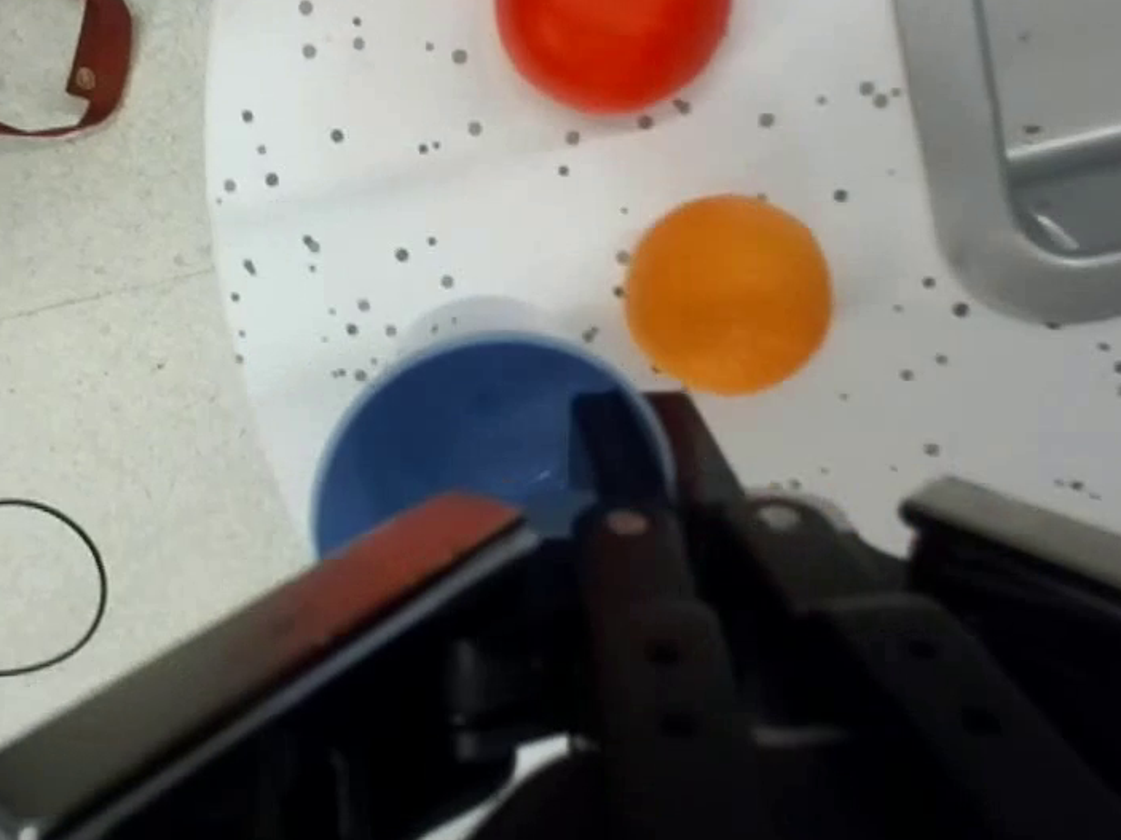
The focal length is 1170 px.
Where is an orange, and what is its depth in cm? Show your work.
Location: (731, 292)
Opposite edges: (625, 294), (831, 294)
Apparent size = 831 − 625 = 206 px
True size ≈ 4.0 cm
Distance from the camera = focal length × true size ÷ apparent size = 1170 × 4.0 ÷ 206 = 22.7 cm
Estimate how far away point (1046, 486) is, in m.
0.258
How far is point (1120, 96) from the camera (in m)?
0.285
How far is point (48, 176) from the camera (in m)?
0.878
